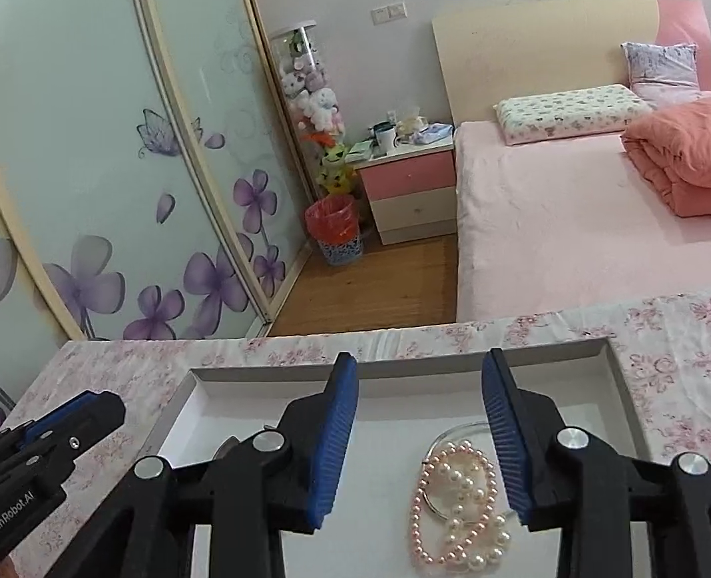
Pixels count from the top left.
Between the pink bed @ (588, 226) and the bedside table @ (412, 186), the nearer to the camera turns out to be the pink bed.
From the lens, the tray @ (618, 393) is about 0.20 metres away.
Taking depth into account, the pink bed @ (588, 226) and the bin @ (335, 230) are 1.23 metres apart.
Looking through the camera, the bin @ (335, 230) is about 1.92 metres away.
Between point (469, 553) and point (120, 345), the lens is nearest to point (469, 553).
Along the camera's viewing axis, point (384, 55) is 1.82 metres out.
